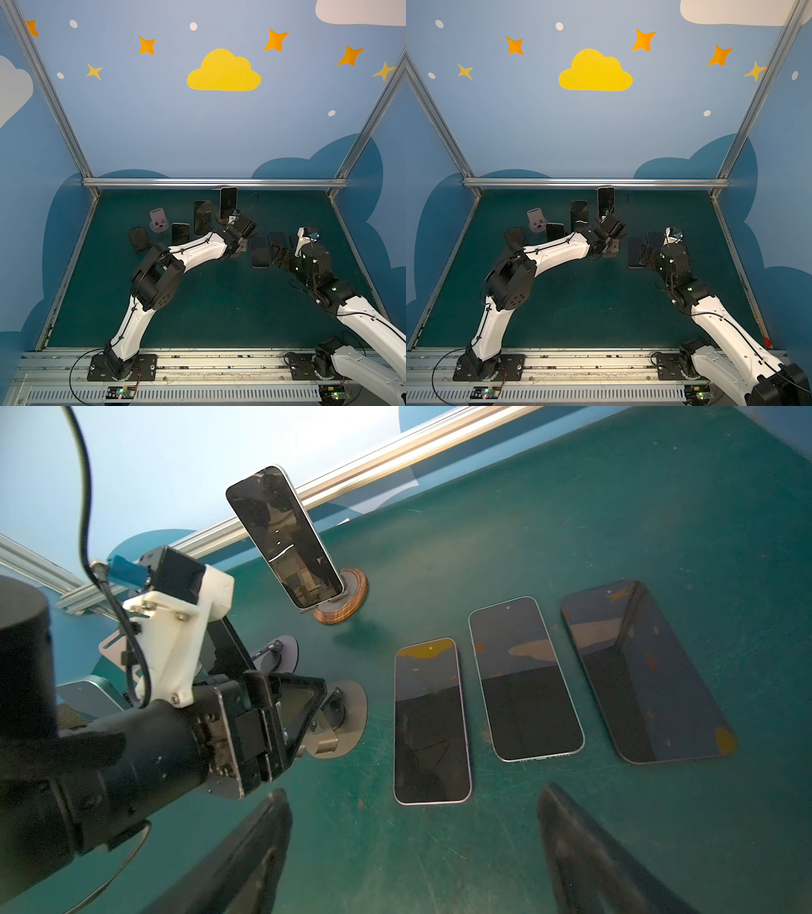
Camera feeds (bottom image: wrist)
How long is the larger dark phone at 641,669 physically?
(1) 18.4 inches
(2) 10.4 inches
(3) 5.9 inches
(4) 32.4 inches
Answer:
3
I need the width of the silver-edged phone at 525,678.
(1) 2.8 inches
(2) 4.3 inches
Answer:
1
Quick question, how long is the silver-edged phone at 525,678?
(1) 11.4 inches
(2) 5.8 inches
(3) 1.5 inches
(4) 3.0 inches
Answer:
2
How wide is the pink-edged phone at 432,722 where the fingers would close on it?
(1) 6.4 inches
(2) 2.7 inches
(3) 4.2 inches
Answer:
2
